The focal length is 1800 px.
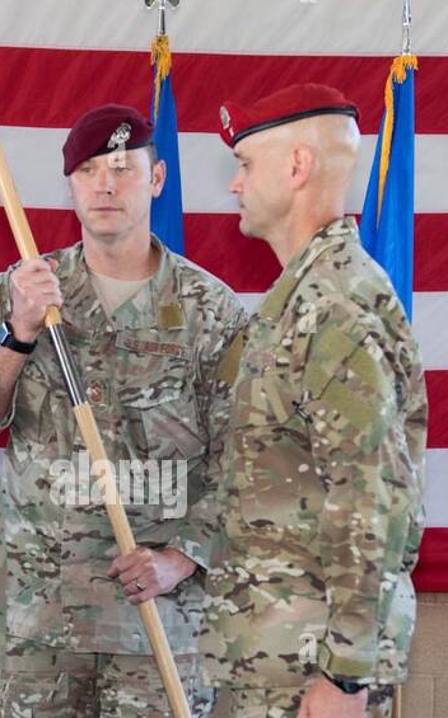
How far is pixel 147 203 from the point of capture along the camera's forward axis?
125 inches

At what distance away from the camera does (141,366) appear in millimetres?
3178

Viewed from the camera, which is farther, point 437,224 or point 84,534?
point 437,224

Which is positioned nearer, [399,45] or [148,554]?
[148,554]

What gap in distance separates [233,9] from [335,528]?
289cm

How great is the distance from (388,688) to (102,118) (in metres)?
1.14

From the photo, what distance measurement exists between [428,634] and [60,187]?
5.36 feet

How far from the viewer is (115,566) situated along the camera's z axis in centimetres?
302

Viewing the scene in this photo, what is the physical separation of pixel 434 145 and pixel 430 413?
2.41ft

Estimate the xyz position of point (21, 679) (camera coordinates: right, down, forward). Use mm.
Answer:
(-347, 548, 3049)

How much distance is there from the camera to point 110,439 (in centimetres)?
316

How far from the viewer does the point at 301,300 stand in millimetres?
2536

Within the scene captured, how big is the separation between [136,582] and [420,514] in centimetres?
60

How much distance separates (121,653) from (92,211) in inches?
30.0

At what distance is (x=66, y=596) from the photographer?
308cm

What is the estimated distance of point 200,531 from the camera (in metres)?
3.16

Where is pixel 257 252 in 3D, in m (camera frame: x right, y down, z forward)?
(0.09, -0.29, 5.00)

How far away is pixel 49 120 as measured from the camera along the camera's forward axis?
4991mm

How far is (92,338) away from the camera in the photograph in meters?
3.18

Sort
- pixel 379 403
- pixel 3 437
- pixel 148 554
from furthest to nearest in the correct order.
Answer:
pixel 3 437 > pixel 148 554 > pixel 379 403

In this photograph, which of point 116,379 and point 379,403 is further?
point 116,379

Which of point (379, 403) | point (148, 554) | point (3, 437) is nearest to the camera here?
point (379, 403)

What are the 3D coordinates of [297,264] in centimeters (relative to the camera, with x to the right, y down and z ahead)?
(10, -13, 259)
